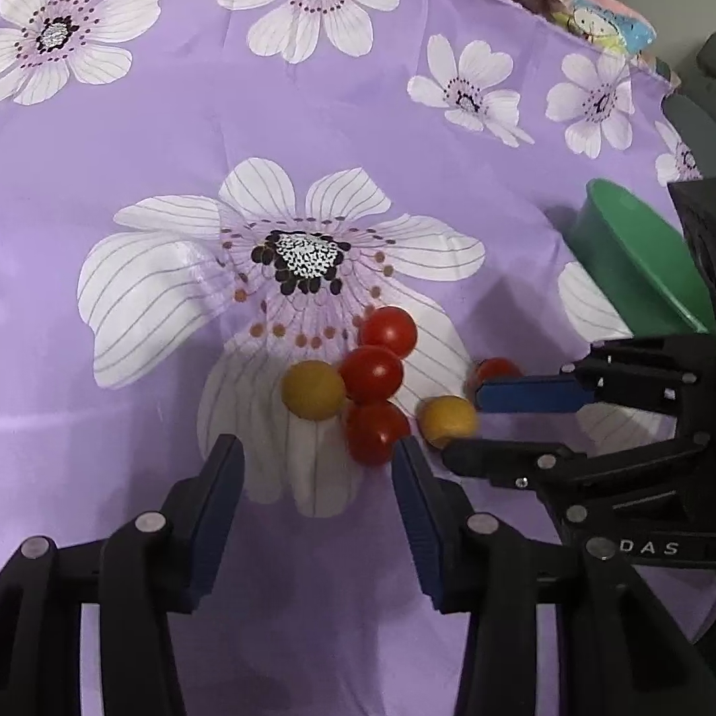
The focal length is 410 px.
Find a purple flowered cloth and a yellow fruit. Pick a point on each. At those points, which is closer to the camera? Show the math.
Purple flowered cloth: pixel (166, 148), depth ≈ 26.7 cm
Yellow fruit: pixel (314, 387), depth ≈ 16.7 cm
Compare the depths: 16.7 < 26.7
Closer: yellow fruit
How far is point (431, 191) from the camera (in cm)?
30.8
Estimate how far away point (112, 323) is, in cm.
15.7
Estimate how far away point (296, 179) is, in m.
0.275
